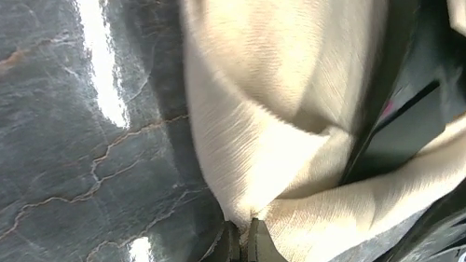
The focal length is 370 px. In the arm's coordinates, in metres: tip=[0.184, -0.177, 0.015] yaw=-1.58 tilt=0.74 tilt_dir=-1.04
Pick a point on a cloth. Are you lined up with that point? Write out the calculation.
Cloth: at (284, 33)
Going straight down, the gripper lands at: (229, 217)
Offset right in the image: about 0.023 m
Offset up in the image: about 0.072 m
Image right, in the arm's axes = (cos(yaw), sin(yaw)) = (cos(-1.58), sin(-1.58)) = (-0.009, -1.000)
Image up, in the arm's axes = (-sin(yaw), cos(yaw)) = (1.000, -0.009)
Move = offset right * image right + offset up * image up = 0.023 * (-0.009, -1.000) + 0.072 * (1.000, -0.009) = (0.072, -0.024) m
Goal = tip + move = (0.184, -0.177) + (0.072, -0.024) = (0.256, -0.201) m
Distance to move = sqrt(0.072^2 + (-0.024)^2) = 0.076 m
Lined up (within 0.02 m)? 0.076 >= 0.02, so no
